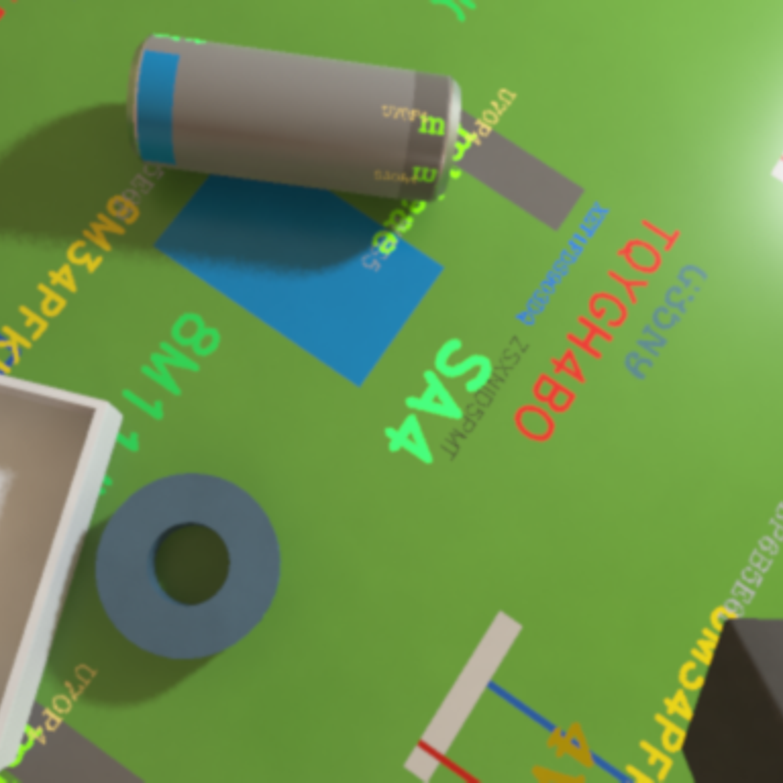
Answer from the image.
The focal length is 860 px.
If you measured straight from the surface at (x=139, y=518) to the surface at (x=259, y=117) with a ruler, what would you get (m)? Around 0.166 m.
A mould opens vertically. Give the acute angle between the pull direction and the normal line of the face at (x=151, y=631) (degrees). Around 0°.
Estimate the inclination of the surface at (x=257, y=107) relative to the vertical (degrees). Around 67°.
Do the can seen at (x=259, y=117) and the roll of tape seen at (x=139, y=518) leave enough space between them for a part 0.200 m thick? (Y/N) N.
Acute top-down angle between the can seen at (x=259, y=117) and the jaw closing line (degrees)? Around 5°.
